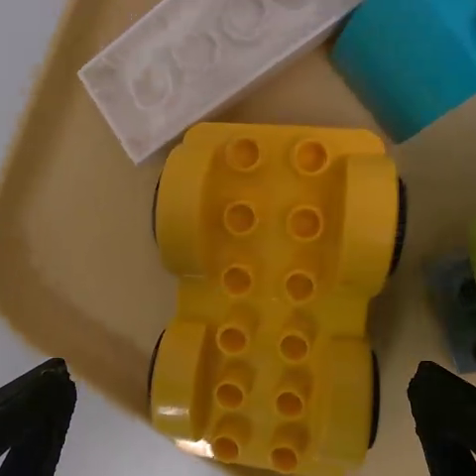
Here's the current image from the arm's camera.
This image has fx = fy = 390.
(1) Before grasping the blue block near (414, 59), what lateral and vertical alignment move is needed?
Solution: Right 40 millimetres; up 72 millimetres.
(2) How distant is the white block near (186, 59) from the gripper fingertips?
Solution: About 88 millimetres.
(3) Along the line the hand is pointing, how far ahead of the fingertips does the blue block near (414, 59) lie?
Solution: About 29 millimetres.
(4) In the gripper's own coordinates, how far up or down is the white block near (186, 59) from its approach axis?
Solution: Up 71 millimetres.
